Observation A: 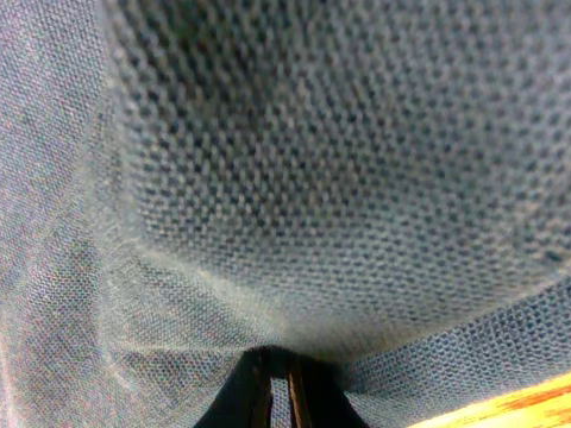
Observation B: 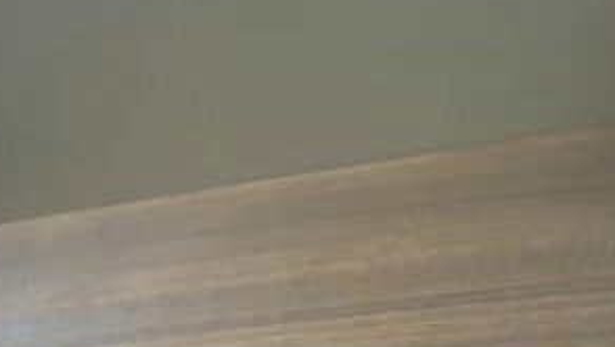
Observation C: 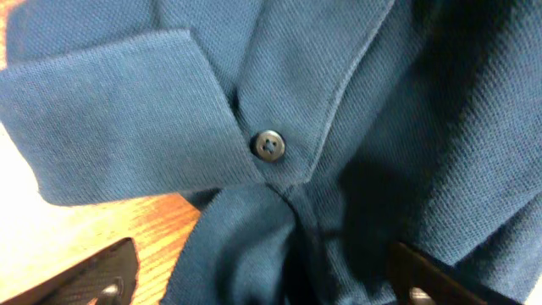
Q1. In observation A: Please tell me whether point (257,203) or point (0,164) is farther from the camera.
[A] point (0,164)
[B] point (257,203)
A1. [A] point (0,164)

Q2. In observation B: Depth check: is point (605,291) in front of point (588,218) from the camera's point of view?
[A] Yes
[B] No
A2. [A] Yes

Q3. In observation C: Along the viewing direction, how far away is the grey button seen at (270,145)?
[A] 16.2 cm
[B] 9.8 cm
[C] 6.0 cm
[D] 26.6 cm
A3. [B] 9.8 cm

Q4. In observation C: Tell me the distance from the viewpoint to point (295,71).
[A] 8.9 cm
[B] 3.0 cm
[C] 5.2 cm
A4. [A] 8.9 cm

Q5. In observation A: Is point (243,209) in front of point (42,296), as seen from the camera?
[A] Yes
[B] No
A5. [A] Yes

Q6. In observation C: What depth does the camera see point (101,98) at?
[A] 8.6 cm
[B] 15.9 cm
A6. [A] 8.6 cm

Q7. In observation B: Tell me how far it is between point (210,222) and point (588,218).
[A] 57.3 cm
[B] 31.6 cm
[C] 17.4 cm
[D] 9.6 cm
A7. [B] 31.6 cm

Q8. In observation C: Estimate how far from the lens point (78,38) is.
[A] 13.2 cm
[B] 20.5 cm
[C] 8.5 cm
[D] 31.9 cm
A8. [C] 8.5 cm

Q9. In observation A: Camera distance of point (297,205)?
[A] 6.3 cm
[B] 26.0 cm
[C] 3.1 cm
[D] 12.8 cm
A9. [A] 6.3 cm

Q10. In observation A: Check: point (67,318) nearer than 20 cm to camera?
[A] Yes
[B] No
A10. [A] Yes

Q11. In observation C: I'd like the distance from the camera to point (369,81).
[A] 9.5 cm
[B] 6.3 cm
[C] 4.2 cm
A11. [A] 9.5 cm

